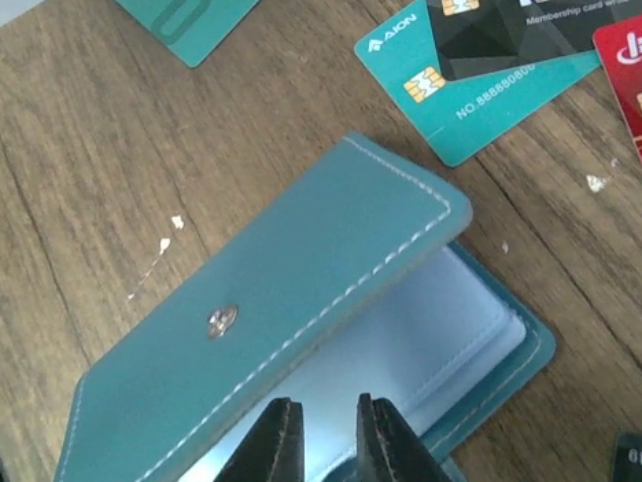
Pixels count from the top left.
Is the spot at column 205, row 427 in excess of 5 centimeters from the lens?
yes

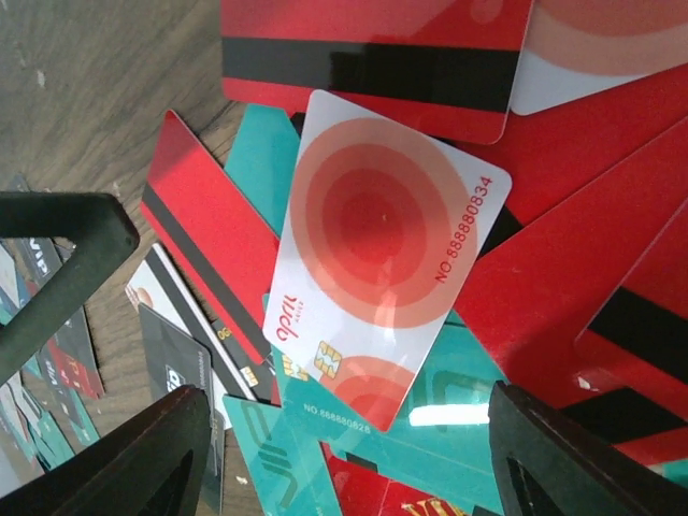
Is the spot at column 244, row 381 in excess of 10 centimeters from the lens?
yes

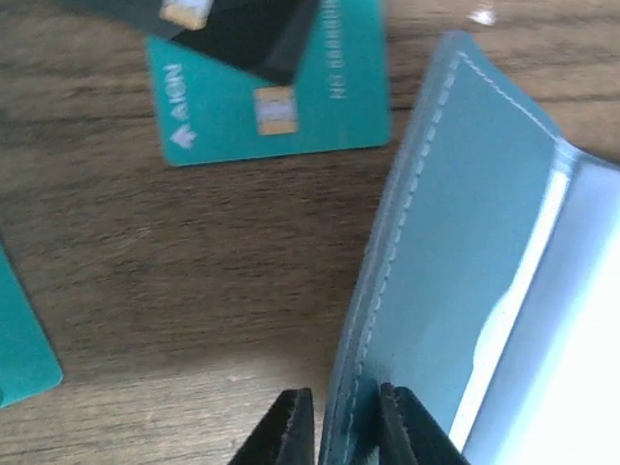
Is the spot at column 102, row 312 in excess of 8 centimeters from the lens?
yes

